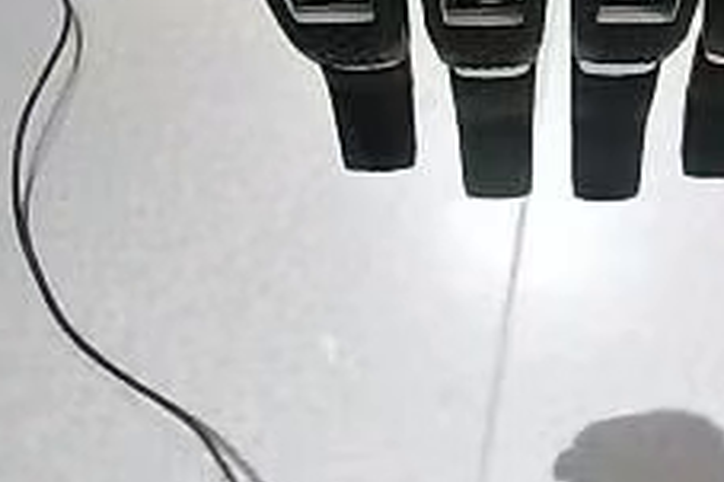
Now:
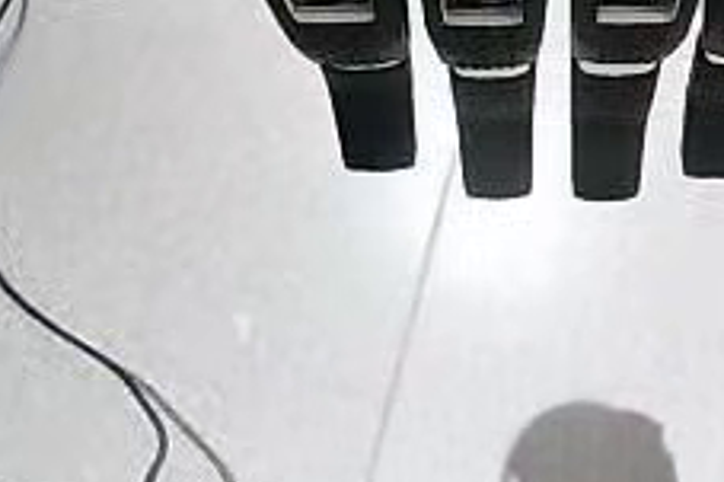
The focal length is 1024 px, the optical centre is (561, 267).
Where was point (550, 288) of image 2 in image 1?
[649, 278]
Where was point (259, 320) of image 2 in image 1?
[346, 338]
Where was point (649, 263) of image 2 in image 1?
out of view
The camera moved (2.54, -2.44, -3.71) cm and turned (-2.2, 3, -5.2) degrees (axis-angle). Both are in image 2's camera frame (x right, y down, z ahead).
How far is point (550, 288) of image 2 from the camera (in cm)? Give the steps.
Same point in image 1: (649, 278)
Lens distortion: small
With the camera's turn undone = (649, 278) rotated by (2.2, -3, 5.2) degrees = (596, 244)
Disparity in x = 596 - 550 = 46 px
Pixels from centre = 596 - 561 = 35 px
Depth = (focal length × move right - pixels from centre × move ahead) / disparity = (1024 × 2.54 - 35 × (-3.71)) / 46 = (2600.96 - (-129.85)) / 46 = 2730.81 / 46 = 59.4 cm
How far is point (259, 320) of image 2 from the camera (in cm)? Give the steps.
Same point in image 1: (346, 338)
Lens distortion: small
With the camera's turn undone = (346, 338) rotated by (2.2, -3, 5.2) degrees = (286, 277)
Disparity in y = 277 - 320 = -43 px
Pixels from centre = 277 - 267 = 10 px
Depth = (focal length × move down - pixels from centre × move ahead) / disparity = (1024 × (-2.44) - 10 × (-3.71)) / (-43) = (-2498.56 - (-37.1)) / (-43) = -2461.46 / (-43) = 57.2 cm
